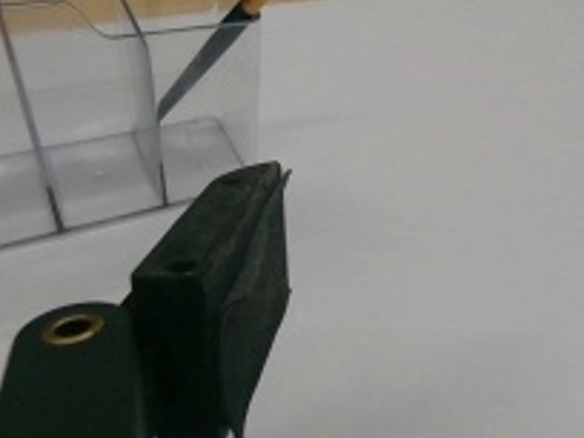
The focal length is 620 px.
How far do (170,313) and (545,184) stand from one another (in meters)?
0.28

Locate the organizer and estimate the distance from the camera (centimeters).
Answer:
[38,81], 22.1 centimeters

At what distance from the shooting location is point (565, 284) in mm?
263

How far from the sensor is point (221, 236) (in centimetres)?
8.0

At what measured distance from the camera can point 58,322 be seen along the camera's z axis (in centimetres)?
7.3

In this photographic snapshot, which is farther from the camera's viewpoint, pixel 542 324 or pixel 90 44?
pixel 542 324

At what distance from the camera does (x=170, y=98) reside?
24.4cm

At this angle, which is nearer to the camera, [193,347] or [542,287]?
[193,347]

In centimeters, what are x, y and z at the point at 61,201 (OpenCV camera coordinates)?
(-8.8, -0.7, 26.1)

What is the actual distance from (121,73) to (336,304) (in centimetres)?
11.8

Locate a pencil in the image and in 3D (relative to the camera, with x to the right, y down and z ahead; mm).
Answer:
(230,21), at (-22, -74, 236)

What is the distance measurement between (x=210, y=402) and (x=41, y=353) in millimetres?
19

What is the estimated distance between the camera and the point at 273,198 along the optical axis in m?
0.09

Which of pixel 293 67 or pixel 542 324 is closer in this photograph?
pixel 542 324

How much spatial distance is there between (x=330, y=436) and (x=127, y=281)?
100mm

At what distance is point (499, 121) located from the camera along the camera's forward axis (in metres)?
0.35

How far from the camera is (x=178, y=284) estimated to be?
72 mm

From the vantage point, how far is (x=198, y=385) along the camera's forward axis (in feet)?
0.25

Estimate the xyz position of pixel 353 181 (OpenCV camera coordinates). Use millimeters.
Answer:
(31, -18, 305)
